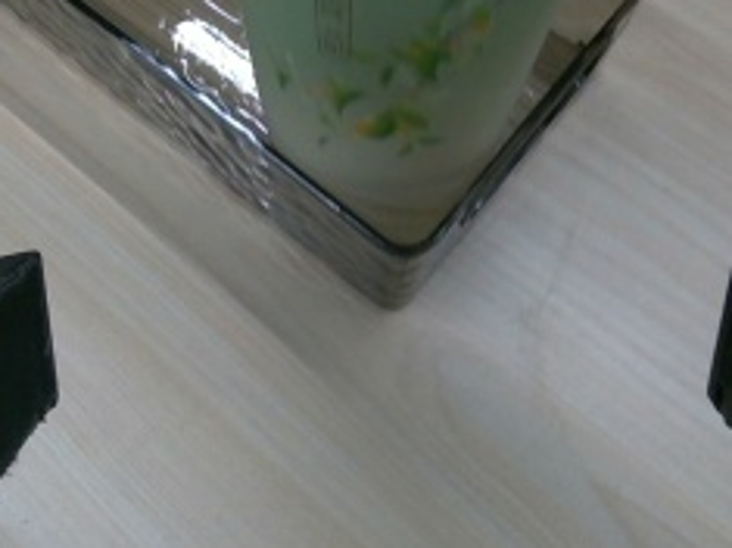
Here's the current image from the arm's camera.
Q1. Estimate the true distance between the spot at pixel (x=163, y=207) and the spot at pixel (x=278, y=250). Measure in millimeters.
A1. Approx. 52 millimeters

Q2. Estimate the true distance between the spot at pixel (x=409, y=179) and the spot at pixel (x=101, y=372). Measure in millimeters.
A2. Approx. 148 millimeters

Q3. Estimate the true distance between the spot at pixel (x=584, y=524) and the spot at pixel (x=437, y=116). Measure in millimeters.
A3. Approx. 163 millimeters

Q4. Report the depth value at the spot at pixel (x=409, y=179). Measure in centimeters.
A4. Approx. 18.4 centimeters

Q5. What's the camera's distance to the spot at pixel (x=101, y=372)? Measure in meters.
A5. Approx. 0.256 meters

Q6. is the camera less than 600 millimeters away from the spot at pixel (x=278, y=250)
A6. Yes

